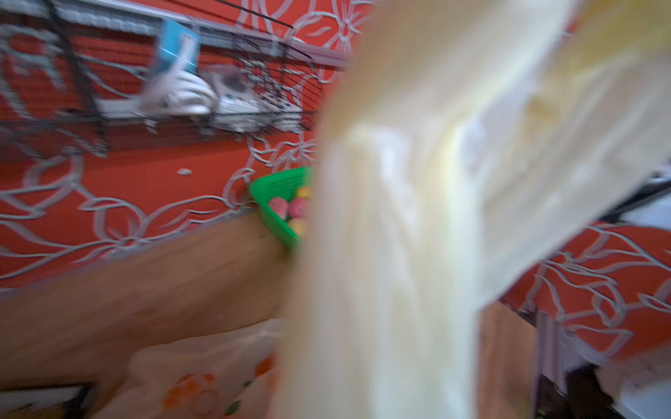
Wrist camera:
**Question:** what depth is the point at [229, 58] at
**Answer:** 42 cm

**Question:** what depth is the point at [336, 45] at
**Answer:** 60 cm

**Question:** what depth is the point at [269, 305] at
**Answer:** 46 cm

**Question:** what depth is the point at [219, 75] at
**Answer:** 36 cm

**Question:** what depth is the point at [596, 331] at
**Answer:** 59 cm

